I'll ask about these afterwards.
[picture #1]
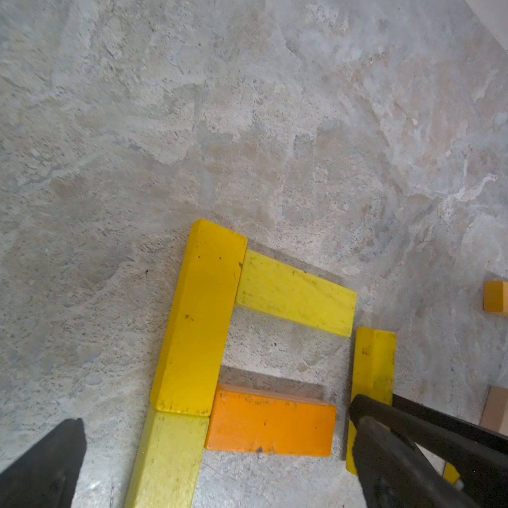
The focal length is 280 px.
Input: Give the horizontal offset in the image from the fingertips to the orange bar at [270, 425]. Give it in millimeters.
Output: Laterally, the orange bar at [270, 425] lies away from the gripper tips by 28 mm to the right.
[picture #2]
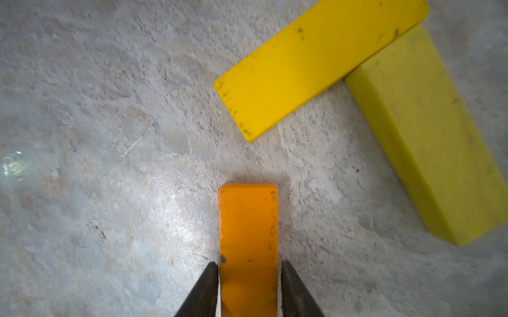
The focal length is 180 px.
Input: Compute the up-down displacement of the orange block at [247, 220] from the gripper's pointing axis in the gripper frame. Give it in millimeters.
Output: The gripper-frame vertical offset from the gripper line to the orange block at [247, 220] comes out to 32 mm up.
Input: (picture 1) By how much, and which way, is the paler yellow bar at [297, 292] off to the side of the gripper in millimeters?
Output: Laterally, the paler yellow bar at [297, 292] lies away from the gripper tips by 45 mm to the right.
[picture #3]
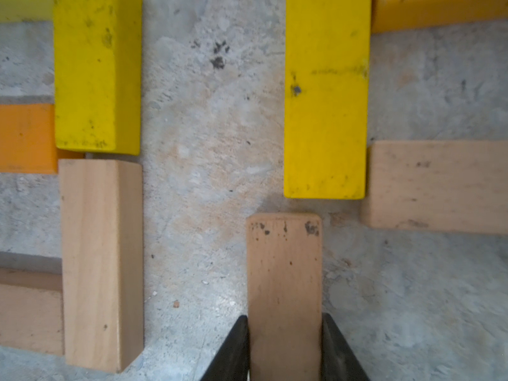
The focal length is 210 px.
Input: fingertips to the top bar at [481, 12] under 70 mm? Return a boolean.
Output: False
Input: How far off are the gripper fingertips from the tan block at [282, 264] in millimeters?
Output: Distance from the fingertips to the tan block at [282, 264]: 33 mm.
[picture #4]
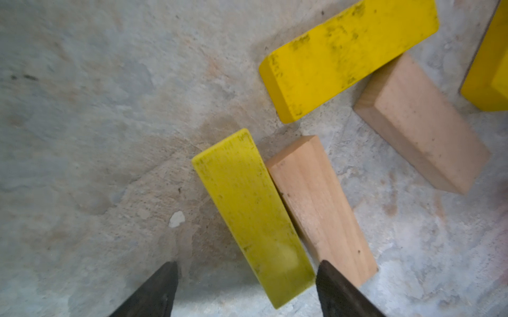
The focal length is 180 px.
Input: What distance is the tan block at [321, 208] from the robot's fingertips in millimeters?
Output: From the end effector fingertips to the tan block at [321, 208] it is 49 mm.
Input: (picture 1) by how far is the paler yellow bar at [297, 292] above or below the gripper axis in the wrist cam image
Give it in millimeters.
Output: The vertical component of the paler yellow bar at [297, 292]'s offset from the gripper axis, in the wrist image, is 1 mm up.
